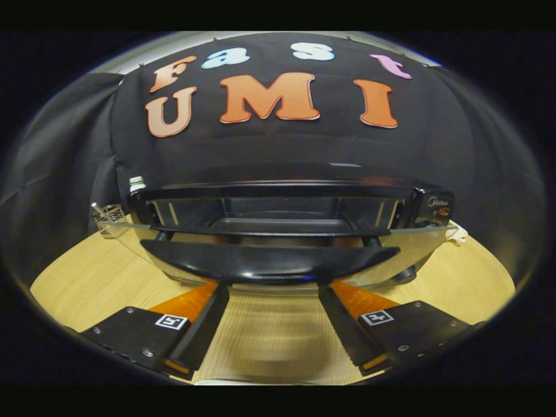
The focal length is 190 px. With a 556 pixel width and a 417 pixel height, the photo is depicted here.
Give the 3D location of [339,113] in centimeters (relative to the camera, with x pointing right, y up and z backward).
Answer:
(22.7, 40.4, -59.0)

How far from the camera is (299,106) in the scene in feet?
1.948

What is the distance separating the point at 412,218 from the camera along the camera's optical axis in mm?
155

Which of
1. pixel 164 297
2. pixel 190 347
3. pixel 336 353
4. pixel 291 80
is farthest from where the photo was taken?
pixel 291 80

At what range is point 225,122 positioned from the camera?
2.102 feet

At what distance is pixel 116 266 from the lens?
0.909 feet

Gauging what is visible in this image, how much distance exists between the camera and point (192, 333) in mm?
64

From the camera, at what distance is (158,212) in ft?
0.562

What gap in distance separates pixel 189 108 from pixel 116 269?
2.358 feet

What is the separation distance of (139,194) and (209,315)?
5.87 inches

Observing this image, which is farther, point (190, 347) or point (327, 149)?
point (327, 149)

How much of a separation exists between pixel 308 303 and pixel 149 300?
24.3cm

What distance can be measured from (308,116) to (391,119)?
338 mm

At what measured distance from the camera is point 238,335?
17.1 cm

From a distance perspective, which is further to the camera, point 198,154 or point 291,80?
point 198,154

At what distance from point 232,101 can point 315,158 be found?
16.12 inches

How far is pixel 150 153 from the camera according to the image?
71.6 cm

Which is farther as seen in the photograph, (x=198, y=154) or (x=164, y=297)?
(x=198, y=154)

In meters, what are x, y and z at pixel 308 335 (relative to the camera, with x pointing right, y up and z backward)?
(0.037, -0.169, -0.171)

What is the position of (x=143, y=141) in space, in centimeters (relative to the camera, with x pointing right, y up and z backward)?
(-63.7, 38.3, -68.7)

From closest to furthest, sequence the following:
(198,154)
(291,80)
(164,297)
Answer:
(164,297), (291,80), (198,154)

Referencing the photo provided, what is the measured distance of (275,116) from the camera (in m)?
0.619

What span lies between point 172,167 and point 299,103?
0.613 m
